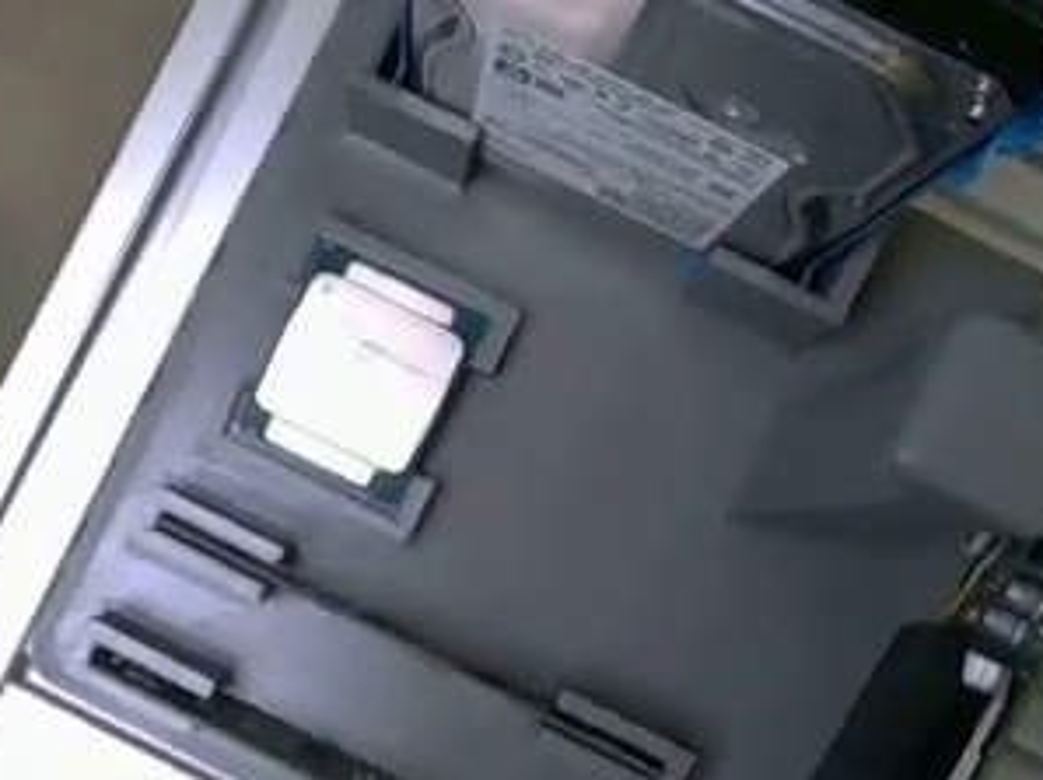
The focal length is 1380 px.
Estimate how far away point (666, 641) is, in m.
0.34
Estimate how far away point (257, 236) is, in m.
0.35
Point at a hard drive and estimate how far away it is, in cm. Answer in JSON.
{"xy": [747, 50], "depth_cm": 21.7}
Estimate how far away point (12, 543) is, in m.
0.36
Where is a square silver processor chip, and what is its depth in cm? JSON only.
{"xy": [365, 365], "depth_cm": 33.5}
